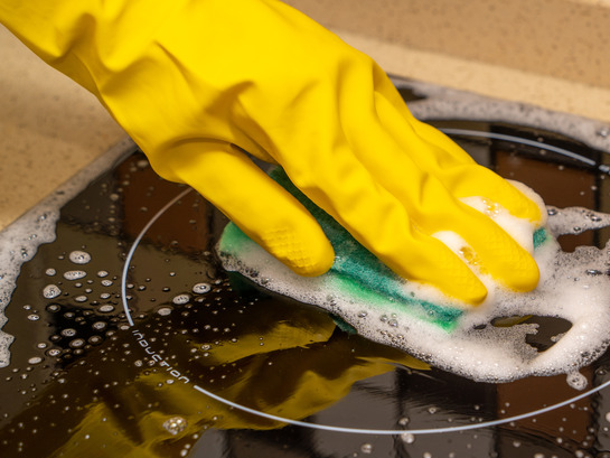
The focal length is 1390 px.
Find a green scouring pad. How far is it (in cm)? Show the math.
Position in the image: (350, 265)
Edge pixels: (227, 225), (462, 310)
Apparent size = √((462 - 227)² + (310 - 225)²) = 250 px
Physical size ≈ 8.5 cm
Distance from the camera = focal length · physical size / apparent size = 1390 · 8.5 / 250 = 47.3 cm
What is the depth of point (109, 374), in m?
0.446
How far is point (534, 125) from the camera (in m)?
0.566
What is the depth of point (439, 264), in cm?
45.5
